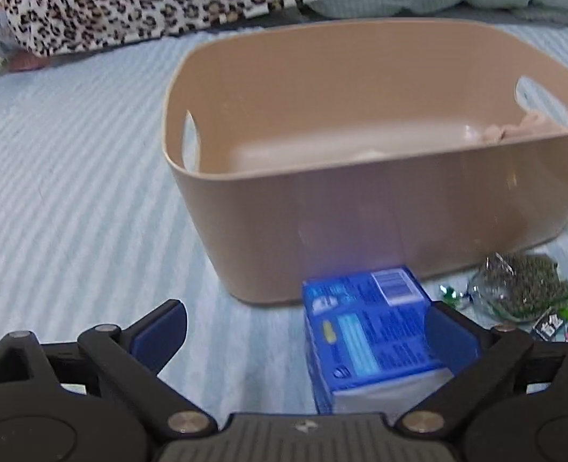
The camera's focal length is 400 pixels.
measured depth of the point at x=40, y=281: 11 inches.
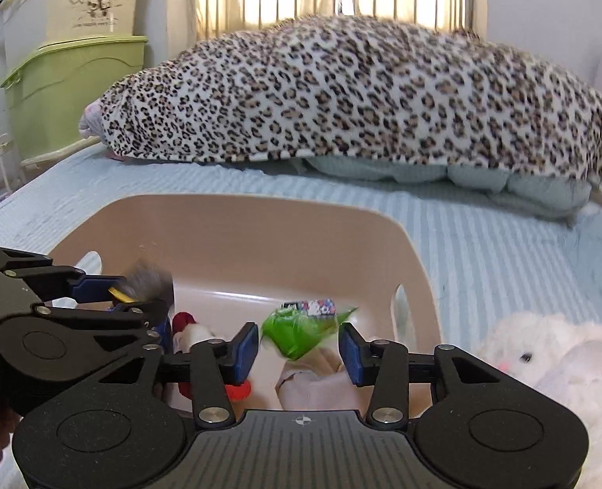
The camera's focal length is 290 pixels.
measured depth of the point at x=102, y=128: 28 inches.
